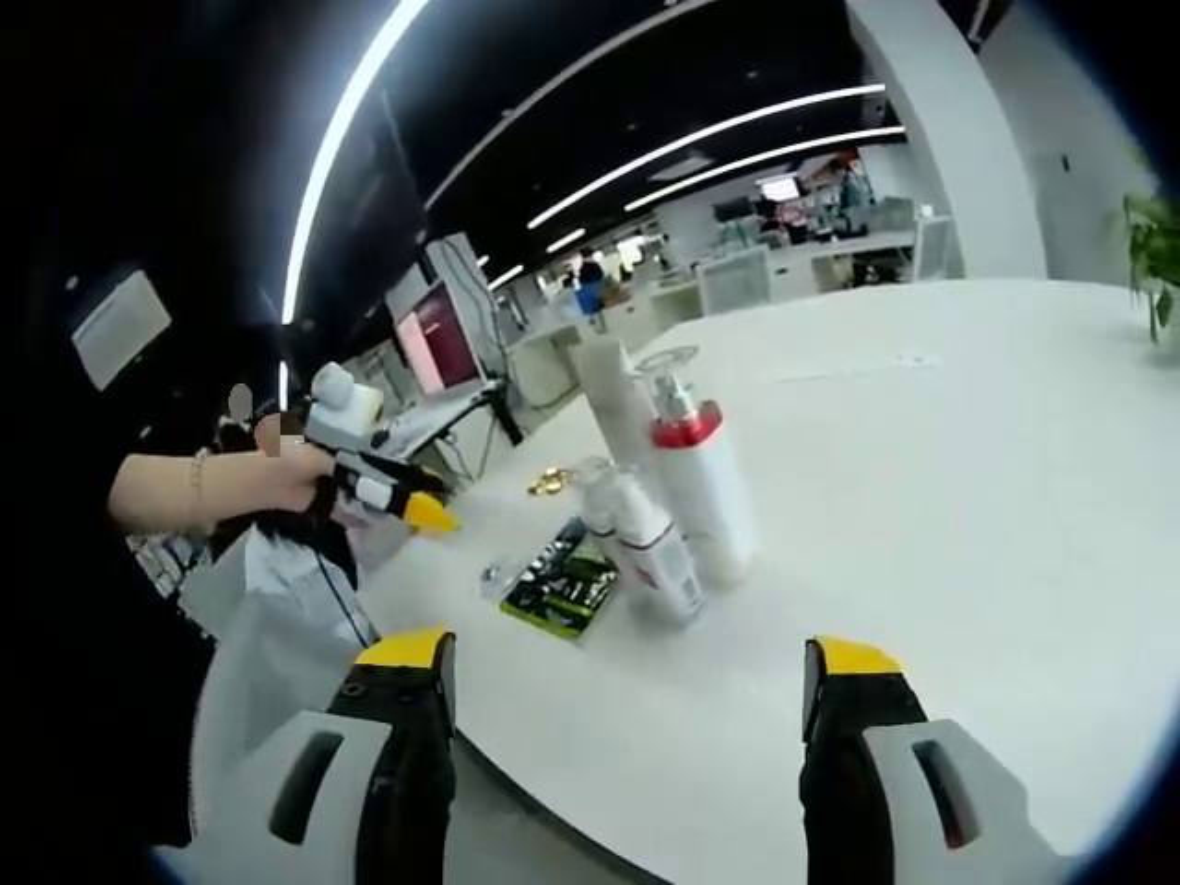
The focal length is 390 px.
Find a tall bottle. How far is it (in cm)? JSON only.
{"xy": [694, 460], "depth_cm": 21.8}
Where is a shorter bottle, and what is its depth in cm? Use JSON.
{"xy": [653, 552], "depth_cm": 21.8}
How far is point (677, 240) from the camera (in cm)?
494.2
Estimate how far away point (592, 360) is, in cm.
24.0
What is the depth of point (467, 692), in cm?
25.7
